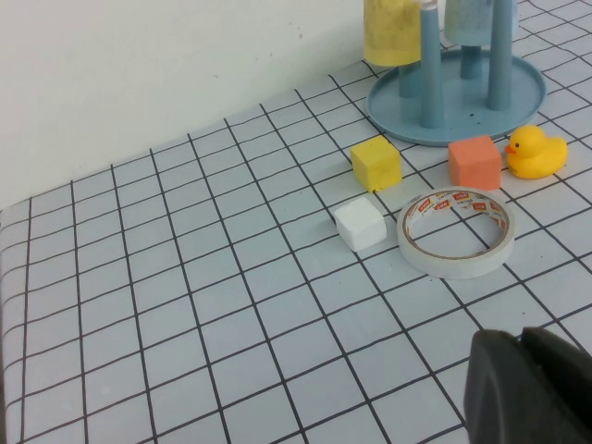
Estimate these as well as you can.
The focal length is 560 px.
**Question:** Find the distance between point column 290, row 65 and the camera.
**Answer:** I'd estimate 28.0 inches.

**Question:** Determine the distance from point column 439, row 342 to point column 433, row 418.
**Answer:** Around 2.3 inches.

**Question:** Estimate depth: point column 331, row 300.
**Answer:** Close to 17.9 inches.

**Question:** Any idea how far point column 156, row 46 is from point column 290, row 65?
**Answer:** Best guess: 6.7 inches.

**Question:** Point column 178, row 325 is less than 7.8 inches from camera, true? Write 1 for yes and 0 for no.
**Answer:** 0

